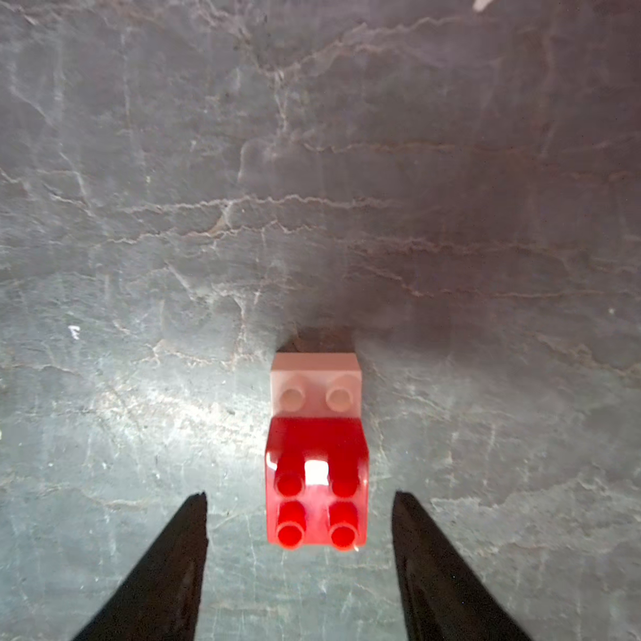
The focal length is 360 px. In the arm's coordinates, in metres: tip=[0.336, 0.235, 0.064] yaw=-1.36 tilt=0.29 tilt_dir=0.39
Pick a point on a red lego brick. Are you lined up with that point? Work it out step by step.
Red lego brick: at (317, 450)
Going straight down, the gripper lands at: (299, 488)
Error right in the picture ≈ 0.005 m
Error up in the picture ≈ 0.009 m
Picture right, in the arm's axes = (cos(yaw), sin(yaw)) = (cos(-1.36), sin(-1.36)) = (0.209, -0.978)
Picture up, in the arm's axes = (-sin(yaw), cos(yaw)) = (0.978, 0.209)
Move = error right × picture right + error up × picture up = 0.005 × (0.209, -0.978) + 0.009 × (0.978, 0.209) = (0.010, -0.003) m
Target = tip + move = (0.336, 0.235) + (0.010, -0.003) = (0.346, 0.232) m
Distance to move = √(0.010² + (-0.003)²) = 0.010 m
Lined up (within 0.02 m)? 0.010 < 0.02, so yes
